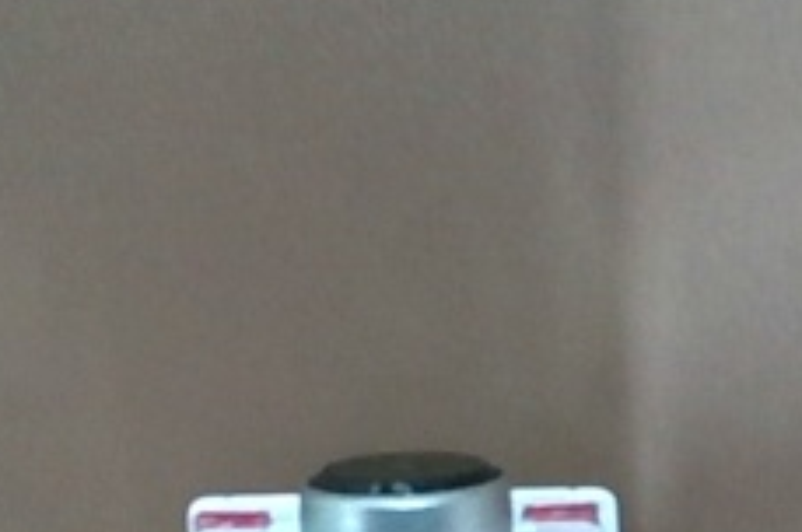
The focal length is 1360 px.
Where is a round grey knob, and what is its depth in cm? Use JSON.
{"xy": [397, 512], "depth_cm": 13.0}
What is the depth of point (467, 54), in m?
0.160
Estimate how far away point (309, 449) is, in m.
0.167
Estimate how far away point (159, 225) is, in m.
0.165
